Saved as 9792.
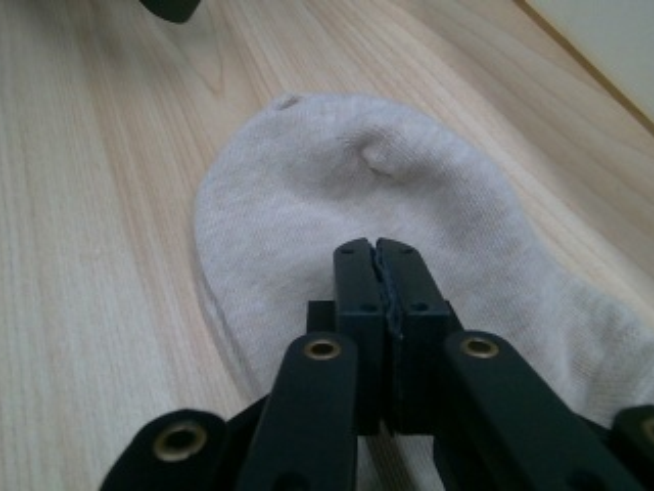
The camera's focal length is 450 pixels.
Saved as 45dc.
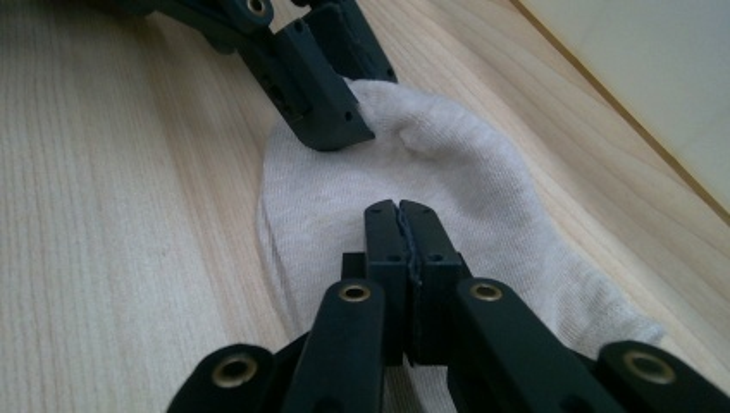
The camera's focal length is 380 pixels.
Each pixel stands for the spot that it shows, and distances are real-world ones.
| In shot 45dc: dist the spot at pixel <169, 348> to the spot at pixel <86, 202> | 6 cm |
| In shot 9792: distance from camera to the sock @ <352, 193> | 11 cm |
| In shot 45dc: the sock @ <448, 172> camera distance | 10 cm |
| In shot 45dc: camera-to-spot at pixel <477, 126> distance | 10 cm |
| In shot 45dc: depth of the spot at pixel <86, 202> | 12 cm |
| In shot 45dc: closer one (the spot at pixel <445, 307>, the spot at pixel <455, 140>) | the spot at pixel <445, 307> |
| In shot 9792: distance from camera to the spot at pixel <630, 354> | 9 cm |
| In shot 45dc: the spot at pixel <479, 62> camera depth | 16 cm |
